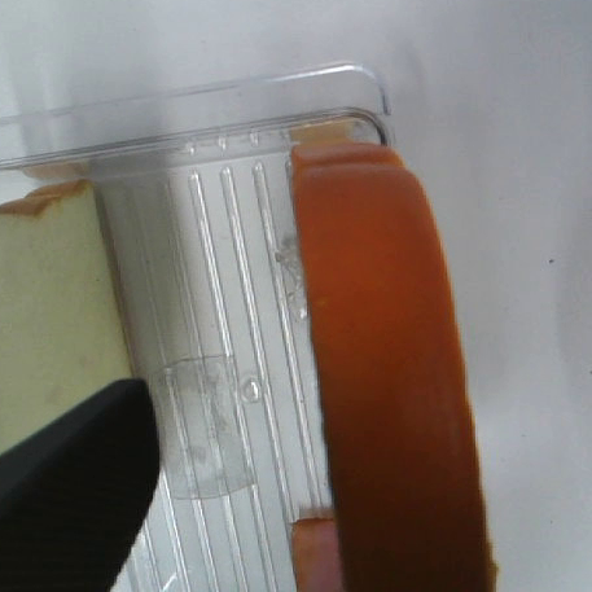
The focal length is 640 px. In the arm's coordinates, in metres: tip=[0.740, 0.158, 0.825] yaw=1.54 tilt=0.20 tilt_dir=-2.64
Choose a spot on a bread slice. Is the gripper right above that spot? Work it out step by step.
Bread slice: pixel (53, 346)
Going straight down, the gripper lands at: (391, 421)
Gap right in the image ≈ -0.100 m
Gap up in the image ≈ -0.007 m, after correcting for the viewing angle (in raw pixels, the point is above the landing spot)
Image right, in the arm's axes = (cos(yaw), sin(yaw)) = (cos(1.54), sin(1.54)) = (0.031, 1.000)
Image up, in the arm's axes = (-sin(yaw), cos(yaw)) = (-1.000, 0.031)
Move = gap right × image right + gap up × image up = -0.100 × (0.031, 1.000) + (-0.007) × (-1.000, 0.031) = (0.004, -0.100) m
Goal = tip + move = (0.740, 0.158) + (0.004, -0.100) = (0.744, 0.058) m
Distance to move = √(0.004² + (-0.100)²) = 0.100 m
Lined up (within 0.02 m)? 0.100 ≥ 0.02, so no
